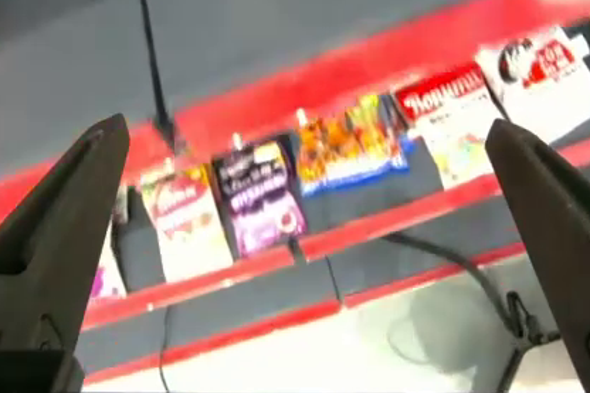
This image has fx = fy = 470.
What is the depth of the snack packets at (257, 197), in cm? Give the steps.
True size ≈ 9.8 cm
Edges: (229, 207), (289, 188)
Size in the image = √((289 − 229)² + (207 − 188)²) = 63 px
Distance from the camera = focal length × true size ÷ size in the image = 470 × 9.8 ÷ 63 = 73.1 cm
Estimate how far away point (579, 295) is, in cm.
9.0
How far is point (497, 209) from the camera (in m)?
1.003
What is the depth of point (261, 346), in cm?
109.8
